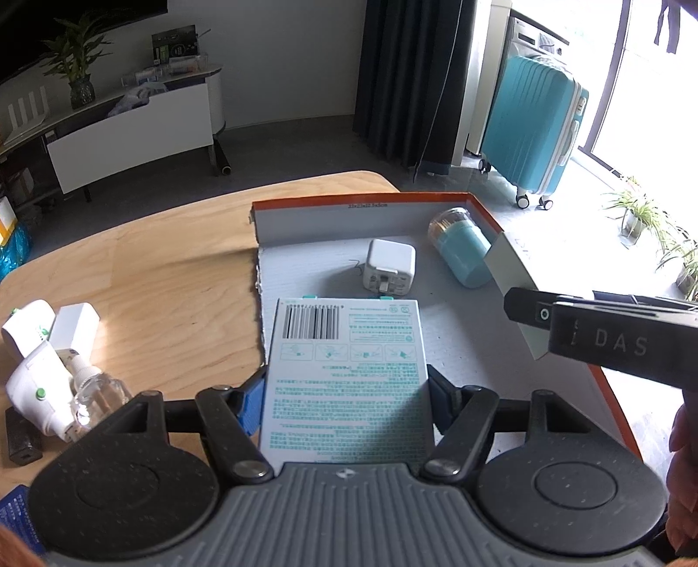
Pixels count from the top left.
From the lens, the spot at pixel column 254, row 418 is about 11.1 cm away.
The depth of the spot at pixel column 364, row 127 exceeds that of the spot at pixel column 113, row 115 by 67.6 cm.
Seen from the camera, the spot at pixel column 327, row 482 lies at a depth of 5.7 cm.
